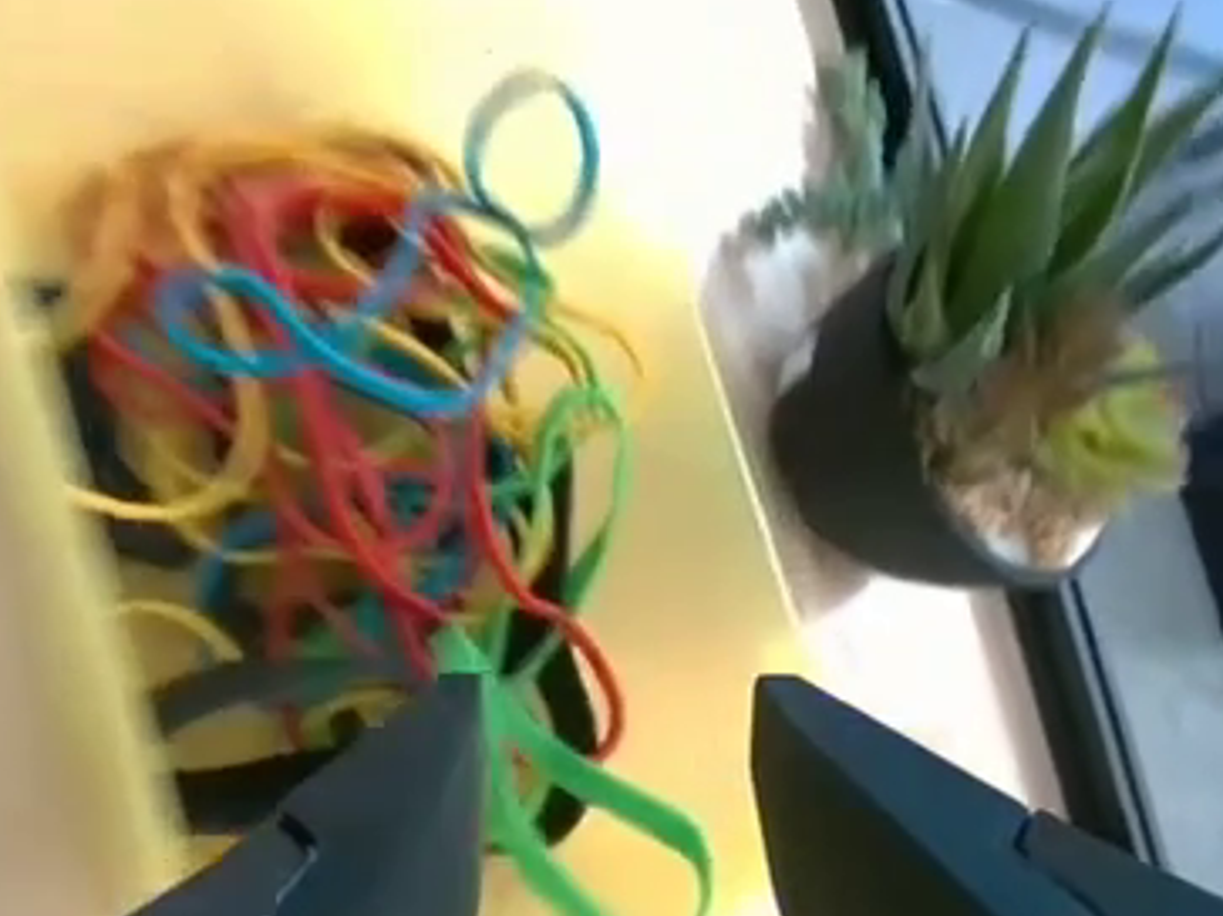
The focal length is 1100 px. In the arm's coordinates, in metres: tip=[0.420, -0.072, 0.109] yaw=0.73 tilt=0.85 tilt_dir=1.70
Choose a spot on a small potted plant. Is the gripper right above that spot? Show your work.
Small potted plant: at (975, 419)
Spot straight below the gripper: (245, 806)
Offset right in the image ≈ 0.143 m
Offset up in the image ≈ 0.091 m
Image right, in the arm's axes = (cos(yaw), sin(yaw)) = (cos(0.73), sin(0.73)) = (0.745, 0.667)
Image up, in the arm's axes = (-sin(yaw), cos(yaw)) = (-0.667, 0.745)
Move = offset right * image right + offset up * image up = 0.143 * (0.745, 0.667) + 0.091 * (-0.667, 0.745) = (0.046, 0.163) m
Goal = tip + move = (0.420, -0.072) + (0.046, 0.163) = (0.466, 0.091) m
Length of the move = sqrt(0.046^2 + 0.163^2) = 0.169 m
Lined up (within 0.02 m)? 0.169 >= 0.02, so no
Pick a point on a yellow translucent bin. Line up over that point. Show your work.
Yellow translucent bin: at (109, 48)
Spot straight below the gripper: (245, 806)
Offset right in the image ≈ -0.045 m
Offset up in the image ≈ 0.149 m
Image right, in the arm's axes = (cos(yaw), sin(yaw)) = (cos(0.73), sin(0.73)) = (0.745, 0.667)
Image up, in the arm's axes = (-sin(yaw), cos(yaw)) = (-0.667, 0.745)
Move = offset right * image right + offset up * image up = -0.045 * (0.745, 0.667) + 0.149 * (-0.667, 0.745) = (-0.133, 0.081) m
Goal = tip + move = (0.420, -0.072) + (-0.133, 0.081) = (0.287, 0.009) m
Length of the move = sqrt((-0.133)^2 + 0.081^2) = 0.156 m
Lined up before the move (within 0.02 m)? 0.156 >= 0.02, so no
